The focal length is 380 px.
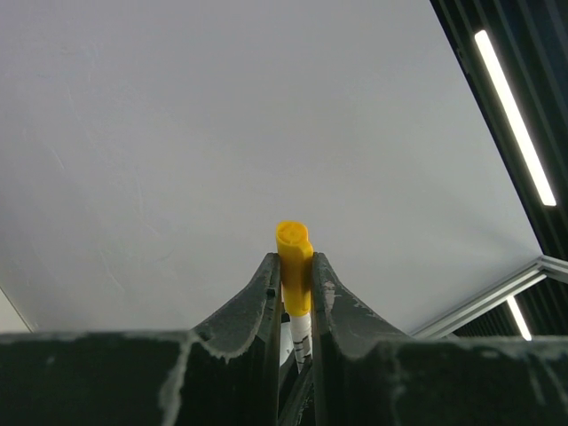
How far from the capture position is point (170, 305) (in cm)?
76.0

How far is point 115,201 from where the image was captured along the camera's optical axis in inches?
28.72

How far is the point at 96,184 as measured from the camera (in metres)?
0.72

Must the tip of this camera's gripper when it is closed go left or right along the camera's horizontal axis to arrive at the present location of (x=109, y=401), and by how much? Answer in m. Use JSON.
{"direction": "left", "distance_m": 0.019}

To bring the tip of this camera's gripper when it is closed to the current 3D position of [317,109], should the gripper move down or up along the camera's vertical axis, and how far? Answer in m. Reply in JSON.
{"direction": "up", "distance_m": 0.217}

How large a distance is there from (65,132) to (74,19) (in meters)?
0.20

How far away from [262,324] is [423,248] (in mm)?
759

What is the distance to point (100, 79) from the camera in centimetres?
70.3

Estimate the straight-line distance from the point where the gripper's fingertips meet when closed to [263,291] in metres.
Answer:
0.05

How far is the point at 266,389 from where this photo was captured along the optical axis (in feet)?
0.25

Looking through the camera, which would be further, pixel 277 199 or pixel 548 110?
pixel 548 110

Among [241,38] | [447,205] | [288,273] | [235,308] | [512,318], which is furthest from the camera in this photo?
[512,318]

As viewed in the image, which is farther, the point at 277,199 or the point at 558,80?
the point at 558,80

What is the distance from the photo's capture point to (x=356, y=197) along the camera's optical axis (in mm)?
758

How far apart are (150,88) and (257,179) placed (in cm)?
25.5

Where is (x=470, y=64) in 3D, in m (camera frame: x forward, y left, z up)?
(2.395, -1.199, 0.954)

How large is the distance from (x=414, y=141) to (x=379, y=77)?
5.62 inches

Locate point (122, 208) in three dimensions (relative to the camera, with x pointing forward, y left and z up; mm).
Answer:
(732, 303, 9)

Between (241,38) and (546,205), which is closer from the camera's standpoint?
(241,38)

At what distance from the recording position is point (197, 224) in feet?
2.44

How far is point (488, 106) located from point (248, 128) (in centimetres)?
224.9

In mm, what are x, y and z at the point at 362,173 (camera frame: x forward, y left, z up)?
(753, -156, 78)

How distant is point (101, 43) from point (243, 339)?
2.536 feet

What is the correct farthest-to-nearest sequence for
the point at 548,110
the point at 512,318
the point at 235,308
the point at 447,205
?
the point at 512,318 > the point at 548,110 > the point at 447,205 > the point at 235,308

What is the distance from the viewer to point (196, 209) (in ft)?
2.43

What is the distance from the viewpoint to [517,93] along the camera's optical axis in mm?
2147

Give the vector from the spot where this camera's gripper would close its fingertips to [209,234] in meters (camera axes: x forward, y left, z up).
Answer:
(0.599, 0.147, -0.023)
